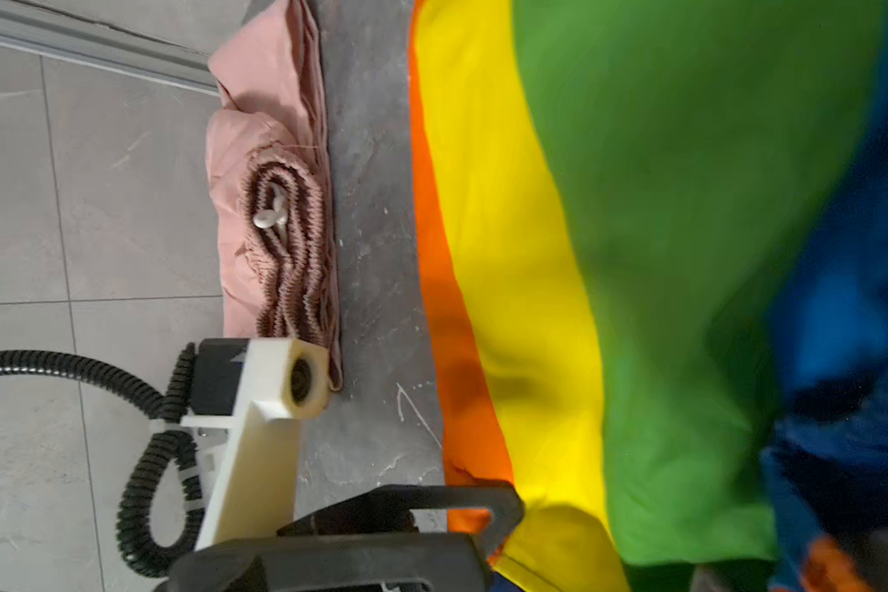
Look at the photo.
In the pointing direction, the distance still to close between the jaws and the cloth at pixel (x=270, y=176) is 28 cm.
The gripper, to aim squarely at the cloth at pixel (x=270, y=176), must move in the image up.
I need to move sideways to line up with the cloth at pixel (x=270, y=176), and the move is 16 cm to the left.
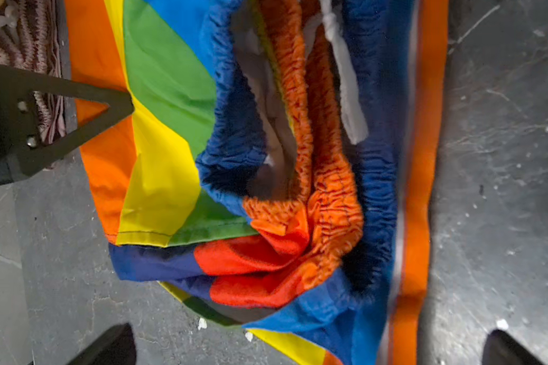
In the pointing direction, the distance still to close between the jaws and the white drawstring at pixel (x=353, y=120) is 5 cm.
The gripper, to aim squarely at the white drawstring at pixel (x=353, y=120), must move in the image up.
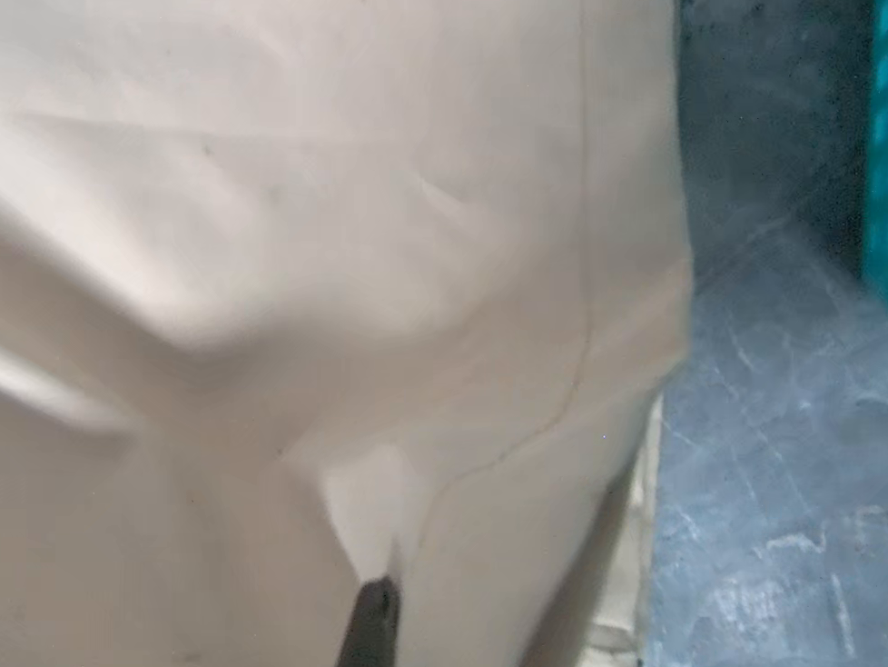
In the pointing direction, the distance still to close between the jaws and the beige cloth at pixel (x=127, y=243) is 9 cm.
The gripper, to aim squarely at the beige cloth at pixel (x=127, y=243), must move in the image up.
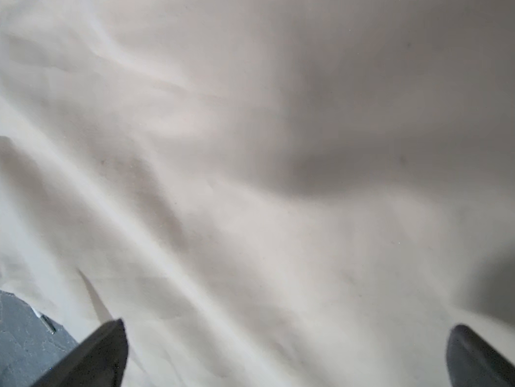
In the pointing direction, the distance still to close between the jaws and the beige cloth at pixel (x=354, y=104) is 5 cm.
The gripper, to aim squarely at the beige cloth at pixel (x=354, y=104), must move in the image up.
